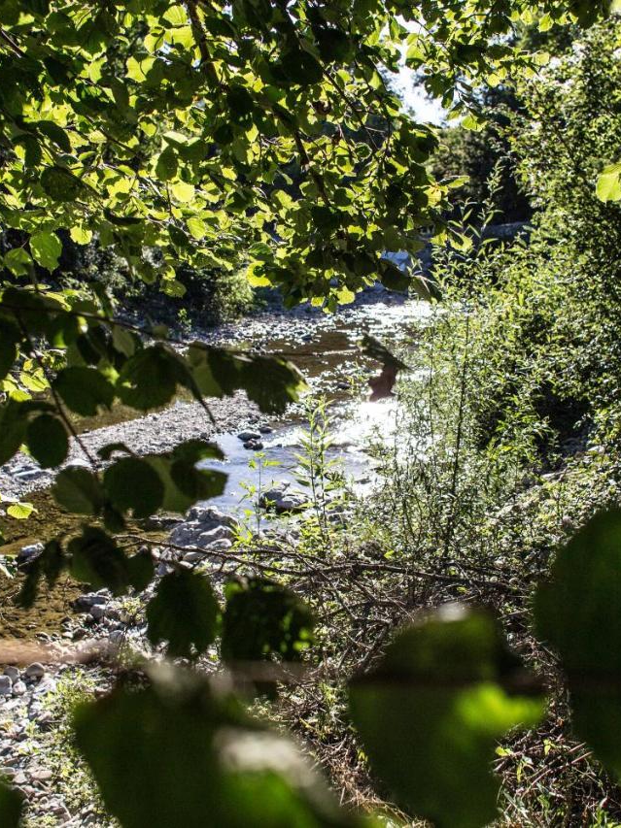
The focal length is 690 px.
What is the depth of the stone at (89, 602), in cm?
559.0
